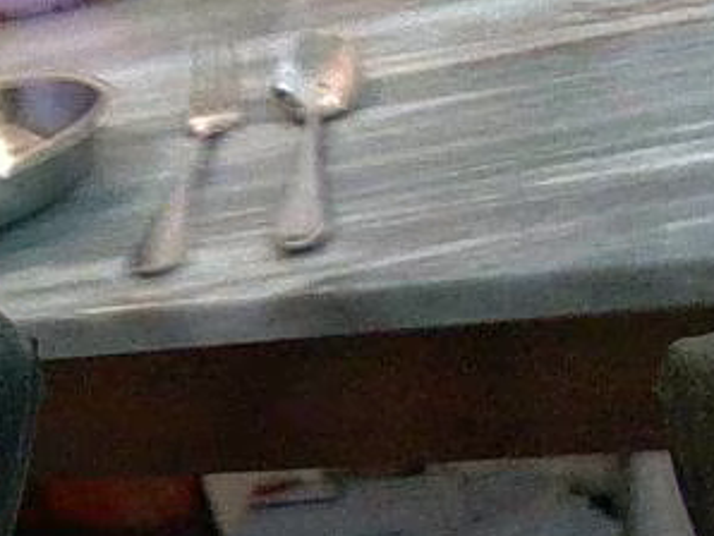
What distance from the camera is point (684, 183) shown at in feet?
1.02

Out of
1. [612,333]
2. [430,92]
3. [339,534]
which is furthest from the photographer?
[339,534]

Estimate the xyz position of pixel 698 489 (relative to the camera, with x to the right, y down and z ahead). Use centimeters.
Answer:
(3.3, 2.2, 9.6)

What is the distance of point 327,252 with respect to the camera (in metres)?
0.31

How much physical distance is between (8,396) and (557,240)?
0.22m

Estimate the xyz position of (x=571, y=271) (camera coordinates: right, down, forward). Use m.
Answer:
(0.059, 0.002, 0.274)

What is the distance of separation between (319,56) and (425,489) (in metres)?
0.52

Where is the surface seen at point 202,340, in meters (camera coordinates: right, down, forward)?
(-0.048, 0.023, 0.298)

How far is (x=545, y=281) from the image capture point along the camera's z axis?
0.28 meters

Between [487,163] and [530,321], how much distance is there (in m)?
0.09

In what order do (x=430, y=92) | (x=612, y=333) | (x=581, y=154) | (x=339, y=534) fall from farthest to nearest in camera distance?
1. (x=339, y=534)
2. (x=430, y=92)
3. (x=581, y=154)
4. (x=612, y=333)

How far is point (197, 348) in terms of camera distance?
30.0 centimetres

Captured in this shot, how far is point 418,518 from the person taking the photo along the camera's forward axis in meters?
0.84

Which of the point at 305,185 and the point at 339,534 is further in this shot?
the point at 339,534

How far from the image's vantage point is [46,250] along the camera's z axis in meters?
0.35

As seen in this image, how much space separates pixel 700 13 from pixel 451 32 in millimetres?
120

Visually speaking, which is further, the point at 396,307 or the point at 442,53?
the point at 442,53

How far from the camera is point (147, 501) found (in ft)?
3.29

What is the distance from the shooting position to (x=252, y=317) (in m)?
0.29

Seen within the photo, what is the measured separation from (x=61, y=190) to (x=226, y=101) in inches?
4.18

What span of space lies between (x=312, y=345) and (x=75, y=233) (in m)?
0.12

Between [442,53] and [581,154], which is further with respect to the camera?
[442,53]

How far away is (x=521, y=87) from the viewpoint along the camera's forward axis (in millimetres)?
419
